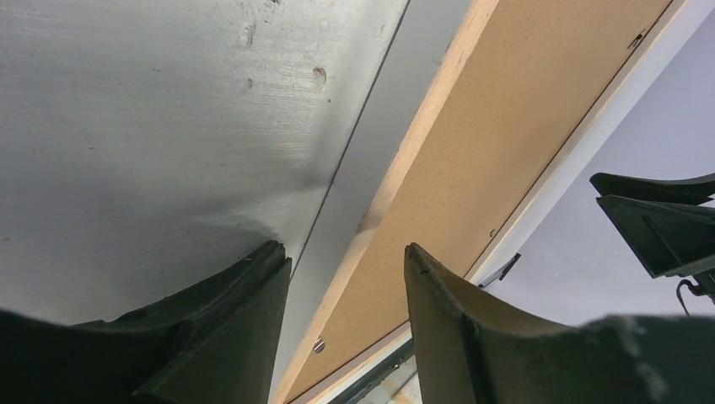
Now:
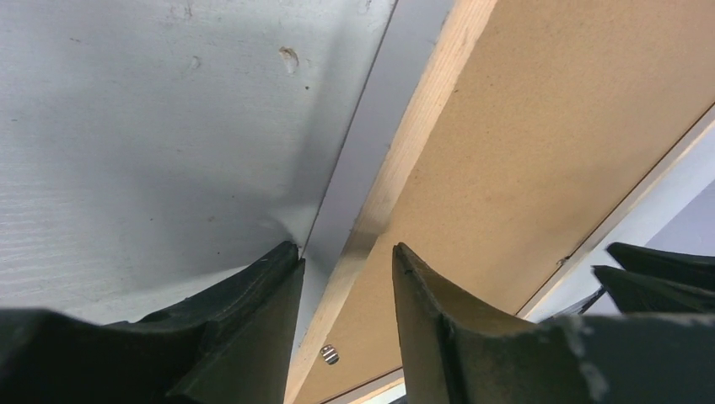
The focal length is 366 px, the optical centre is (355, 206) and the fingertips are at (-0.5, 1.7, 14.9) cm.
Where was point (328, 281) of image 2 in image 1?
[333, 275]
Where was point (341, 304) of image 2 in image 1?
[339, 295]
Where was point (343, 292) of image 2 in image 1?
[342, 285]
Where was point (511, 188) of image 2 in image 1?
[467, 175]
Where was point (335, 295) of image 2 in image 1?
[337, 288]
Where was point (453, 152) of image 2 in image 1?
[431, 149]
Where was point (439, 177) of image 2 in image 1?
[418, 171]
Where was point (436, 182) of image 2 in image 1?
[415, 176]
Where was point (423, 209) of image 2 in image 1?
[401, 199]
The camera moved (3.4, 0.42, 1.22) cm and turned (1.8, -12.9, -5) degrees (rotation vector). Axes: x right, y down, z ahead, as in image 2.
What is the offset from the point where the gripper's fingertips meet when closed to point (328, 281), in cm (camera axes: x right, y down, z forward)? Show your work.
Same point in image 1: (333, 275)
Lens distortion: small
Corrected for the turn = (333, 275) rotated by (-1.8, 12.9, 5) degrees = (409, 289)
Disparity in x = 409 - 328 = 81 px
Pixels from centre = 409 - 355 = 54 px
Depth = (focal length · move right - pixels from centre · move ahead) / disparity = (366 · 3.4 - 54 · 1.22) / 81 = (1244.4 - 65.88) / 81 = 1178.52 / 81 = 14.5 cm
Right of the camera = (x - centre x) · depth / focal length = (328 - 355) · 14.5 / 366 = -1.1 cm
Down from the camera = (y - centre y) · depth / focal length = (281 - 206) · 14.5 / 366 = 3.0 cm
From the fingertips = (right, down, depth) - fingertips = (-1.1, 3.0, 14.5) - (-0.5, 1.7, 14.9) = (-0.6, 1.3, -0.4) cm
Would the fingertips close on that exact spot? yes
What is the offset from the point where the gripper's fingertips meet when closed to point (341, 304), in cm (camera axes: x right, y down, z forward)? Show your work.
Same point in image 1: (339, 295)
Lens distortion: small
Corrected for the turn = (339, 295) rotated by (-1.8, 12.9, 5) degrees = (414, 310)
Disparity in x = 414 - 341 = 73 px
Pixels from centre = 414 - 355 = 59 px
Depth = (focal length · move right - pixels from centre · move ahead) / disparity = (366 · 3.4 - 59 · 1.22) / 73 = (1244.4 - 71.98) / 73 = 1172.42 / 73 = 16.1 cm
Right of the camera = (x - centre x) · depth / focal length = (341 - 355) · 16.1 / 366 = -0.6 cm
Down from the camera = (y - centre y) · depth / focal length = (304 - 206) · 16.1 / 366 = 4.3 cm
From the fingertips = (right, down, depth) - fingertips = (-0.6, 4.3, 16.1) - (-0.5, 1.7, 14.9) = (-0.1, 2.6, 1.2) cm
Would the fingertips close on that exact spot? no
